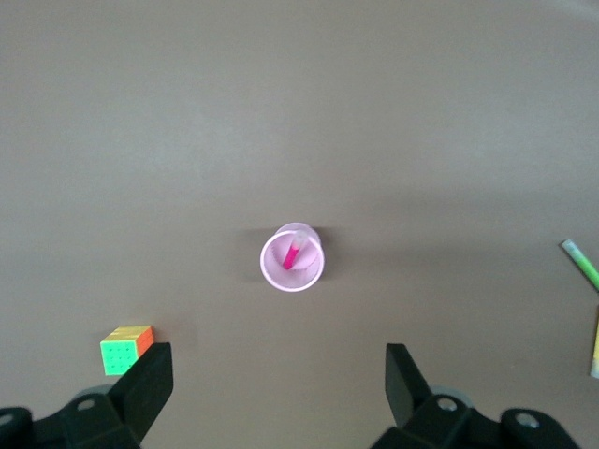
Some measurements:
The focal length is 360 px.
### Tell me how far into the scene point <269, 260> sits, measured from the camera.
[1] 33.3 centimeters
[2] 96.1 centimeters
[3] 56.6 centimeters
[3] 56.6 centimeters

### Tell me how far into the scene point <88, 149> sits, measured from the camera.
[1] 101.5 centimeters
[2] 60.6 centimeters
[2] 60.6 centimeters

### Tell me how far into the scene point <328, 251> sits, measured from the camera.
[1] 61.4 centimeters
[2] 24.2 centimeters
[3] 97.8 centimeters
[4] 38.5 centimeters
[1] 61.4 centimeters

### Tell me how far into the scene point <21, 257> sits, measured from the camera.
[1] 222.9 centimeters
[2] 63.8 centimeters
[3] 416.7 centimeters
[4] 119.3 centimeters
[2] 63.8 centimeters

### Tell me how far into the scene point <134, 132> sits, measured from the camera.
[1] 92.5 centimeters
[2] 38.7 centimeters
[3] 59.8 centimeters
[3] 59.8 centimeters

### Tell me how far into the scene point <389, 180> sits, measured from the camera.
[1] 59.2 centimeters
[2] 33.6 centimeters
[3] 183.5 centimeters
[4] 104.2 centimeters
[1] 59.2 centimeters

